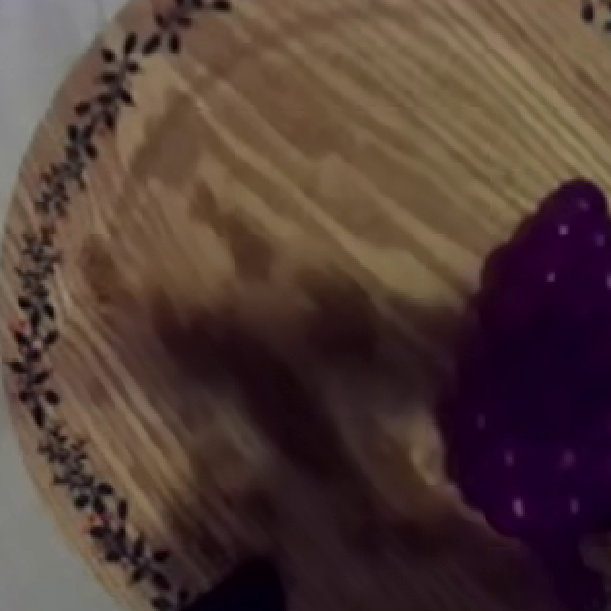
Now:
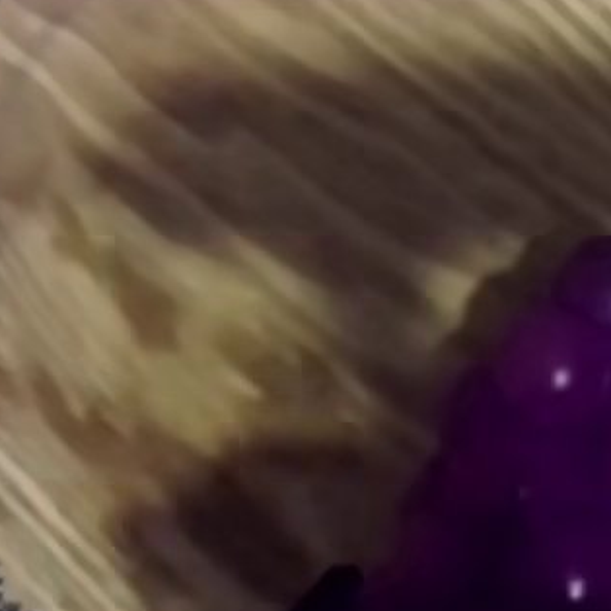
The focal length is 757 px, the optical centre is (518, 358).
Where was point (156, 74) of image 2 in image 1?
[283, 117]
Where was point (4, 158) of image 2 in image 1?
[166, 152]
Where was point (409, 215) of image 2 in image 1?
[426, 205]
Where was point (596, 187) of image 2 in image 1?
[532, 194]
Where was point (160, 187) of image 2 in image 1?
[276, 179]
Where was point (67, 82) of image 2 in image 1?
[220, 111]
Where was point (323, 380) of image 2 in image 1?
[364, 302]
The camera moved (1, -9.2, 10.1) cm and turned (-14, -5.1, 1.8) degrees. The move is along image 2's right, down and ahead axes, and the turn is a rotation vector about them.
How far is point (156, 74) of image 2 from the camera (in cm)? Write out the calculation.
Match in image 1: (283, 117)
Lens distortion: too large to triangulate
Depth ~ 14.9 cm
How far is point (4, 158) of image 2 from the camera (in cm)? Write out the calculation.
Match in image 1: (166, 152)
Lens distortion: too large to triangulate
Depth ~ 15.5 cm
